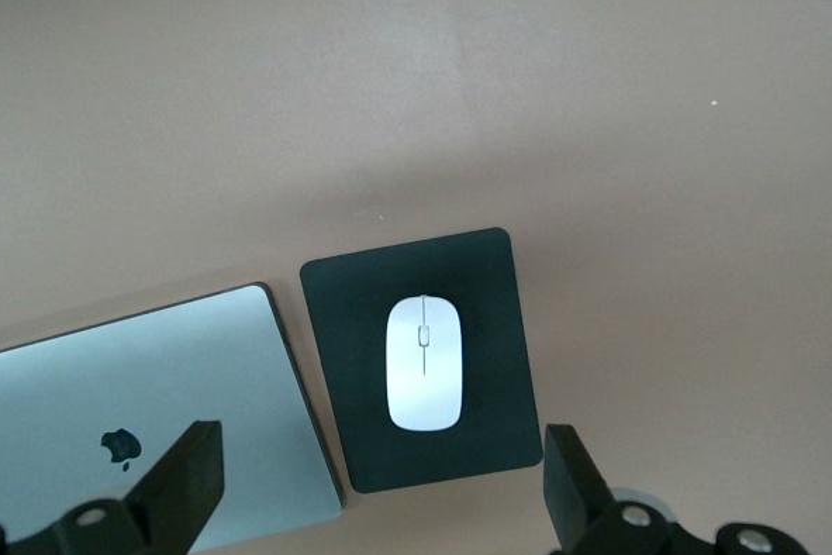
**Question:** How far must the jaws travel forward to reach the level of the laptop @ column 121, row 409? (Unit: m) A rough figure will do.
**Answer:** 0.26m

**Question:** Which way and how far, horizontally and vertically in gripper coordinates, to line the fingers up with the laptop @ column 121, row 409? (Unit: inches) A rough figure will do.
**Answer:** 9in to the left / 4in down

